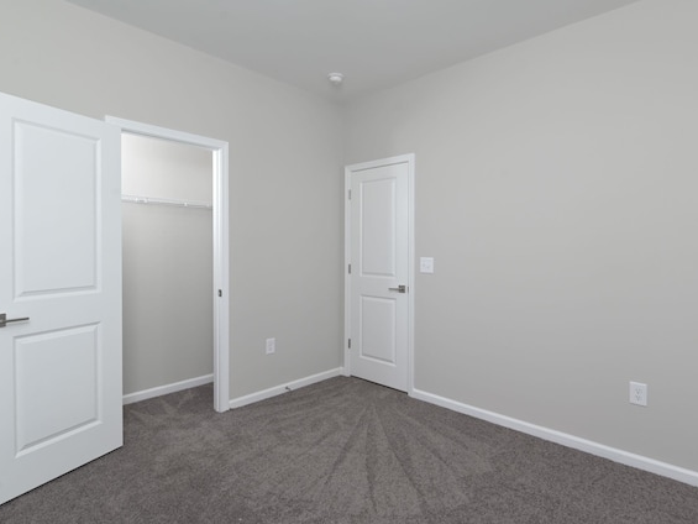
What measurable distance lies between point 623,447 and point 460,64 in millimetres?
2891

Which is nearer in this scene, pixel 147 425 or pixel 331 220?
pixel 147 425

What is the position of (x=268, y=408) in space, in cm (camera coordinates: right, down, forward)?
(-64, 118, 324)

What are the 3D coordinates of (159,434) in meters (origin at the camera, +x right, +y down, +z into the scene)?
(-1.29, 1.18, 2.78)

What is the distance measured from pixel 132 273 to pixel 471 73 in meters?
3.19

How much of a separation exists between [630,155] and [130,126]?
125 inches

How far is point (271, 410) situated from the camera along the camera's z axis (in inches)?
126

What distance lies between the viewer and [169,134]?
9.46ft

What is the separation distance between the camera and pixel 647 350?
2317mm

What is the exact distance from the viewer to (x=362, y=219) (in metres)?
3.89

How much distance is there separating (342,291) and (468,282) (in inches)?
55.2

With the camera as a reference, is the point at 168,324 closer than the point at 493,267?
No

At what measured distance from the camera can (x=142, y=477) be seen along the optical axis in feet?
7.39

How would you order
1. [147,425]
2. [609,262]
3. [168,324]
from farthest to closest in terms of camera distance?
[168,324], [147,425], [609,262]

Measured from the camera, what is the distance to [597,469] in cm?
232

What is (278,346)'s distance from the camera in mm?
3574

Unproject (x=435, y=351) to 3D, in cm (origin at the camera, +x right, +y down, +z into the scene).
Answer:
(73, 75, 334)

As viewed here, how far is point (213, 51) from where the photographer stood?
3.01 metres

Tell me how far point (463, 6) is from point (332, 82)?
1348mm

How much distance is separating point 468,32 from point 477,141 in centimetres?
75

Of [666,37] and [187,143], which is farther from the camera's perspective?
[187,143]

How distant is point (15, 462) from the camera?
81.5 inches

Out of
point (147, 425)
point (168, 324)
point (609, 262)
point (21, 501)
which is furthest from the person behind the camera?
point (168, 324)
